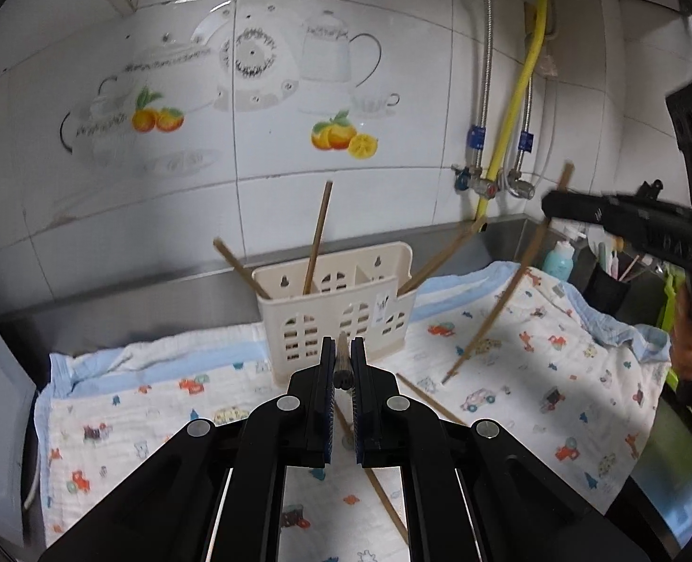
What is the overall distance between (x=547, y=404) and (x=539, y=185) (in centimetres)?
51.5

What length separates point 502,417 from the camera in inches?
12.20

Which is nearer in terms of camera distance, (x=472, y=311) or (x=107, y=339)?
(x=107, y=339)

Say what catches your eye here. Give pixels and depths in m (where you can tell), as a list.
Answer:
- teal bottle [557,258]: 0.502 m
- chopstick [342,363]
- dark cup [605,288]
- printed cloth [551,344]: 0.410 m
- cream slotted utensil holder [302,325]: 0.299 m

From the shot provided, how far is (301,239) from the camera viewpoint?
42.1cm

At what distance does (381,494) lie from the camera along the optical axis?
0.237m

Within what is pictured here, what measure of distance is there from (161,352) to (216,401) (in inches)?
4.40

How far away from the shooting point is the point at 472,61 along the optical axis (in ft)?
1.181

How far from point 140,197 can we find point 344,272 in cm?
28.0

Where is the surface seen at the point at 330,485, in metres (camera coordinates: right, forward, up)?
(-0.016, 0.245, -0.211)

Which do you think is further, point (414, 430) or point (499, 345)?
point (499, 345)

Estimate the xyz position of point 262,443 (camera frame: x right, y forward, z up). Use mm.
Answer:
(-21, 63, -41)

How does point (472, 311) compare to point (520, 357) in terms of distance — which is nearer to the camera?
point (520, 357)

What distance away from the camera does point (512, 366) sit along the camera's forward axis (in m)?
0.380

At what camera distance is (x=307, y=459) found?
0.066 metres

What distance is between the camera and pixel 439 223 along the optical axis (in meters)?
0.524

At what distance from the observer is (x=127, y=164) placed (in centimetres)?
25.5

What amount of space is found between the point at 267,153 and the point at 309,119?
7.1cm
